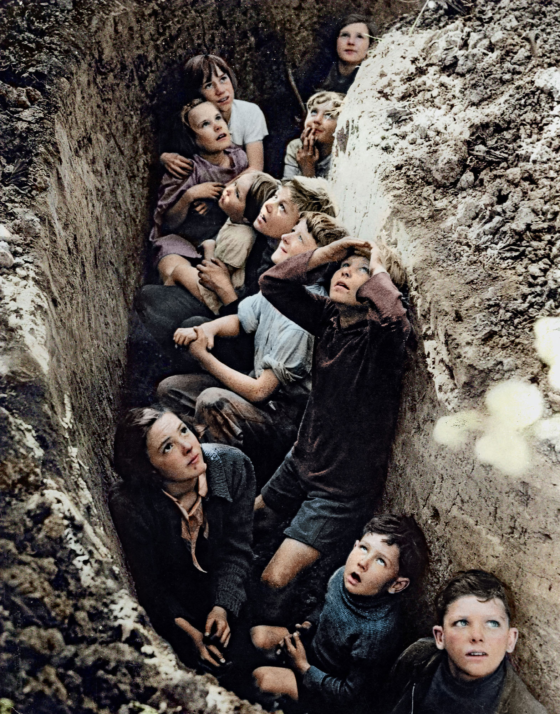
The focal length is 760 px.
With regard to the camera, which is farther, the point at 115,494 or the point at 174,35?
the point at 174,35

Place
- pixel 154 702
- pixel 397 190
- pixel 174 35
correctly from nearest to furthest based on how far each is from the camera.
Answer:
pixel 154 702 → pixel 397 190 → pixel 174 35

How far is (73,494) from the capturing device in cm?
299

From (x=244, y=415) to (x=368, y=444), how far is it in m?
0.55

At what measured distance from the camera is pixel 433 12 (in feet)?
13.1

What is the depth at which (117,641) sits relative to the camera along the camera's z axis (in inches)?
113

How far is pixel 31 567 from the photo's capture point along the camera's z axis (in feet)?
9.39

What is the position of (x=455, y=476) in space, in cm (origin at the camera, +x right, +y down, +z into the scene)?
(69, 47, 298)

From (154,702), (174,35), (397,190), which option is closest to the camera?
(154,702)

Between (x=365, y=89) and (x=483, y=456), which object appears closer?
(x=483, y=456)

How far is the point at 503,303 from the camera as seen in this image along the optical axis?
9.87ft

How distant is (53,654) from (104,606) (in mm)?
243

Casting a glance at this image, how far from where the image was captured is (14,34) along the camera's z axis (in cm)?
386

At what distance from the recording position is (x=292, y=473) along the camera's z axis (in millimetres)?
3236

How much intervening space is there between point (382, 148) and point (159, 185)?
1232 mm

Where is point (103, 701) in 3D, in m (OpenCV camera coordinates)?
(-0.65, 1.27, 2.80)

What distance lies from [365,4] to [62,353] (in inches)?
99.0

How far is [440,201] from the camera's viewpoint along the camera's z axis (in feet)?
11.2

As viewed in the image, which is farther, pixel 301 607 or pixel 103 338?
pixel 103 338

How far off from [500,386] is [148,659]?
168cm

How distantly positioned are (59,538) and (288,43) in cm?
296

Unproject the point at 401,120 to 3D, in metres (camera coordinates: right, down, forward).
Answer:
(0.59, -1.16, 3.73)

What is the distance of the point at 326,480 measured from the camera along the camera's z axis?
318 cm
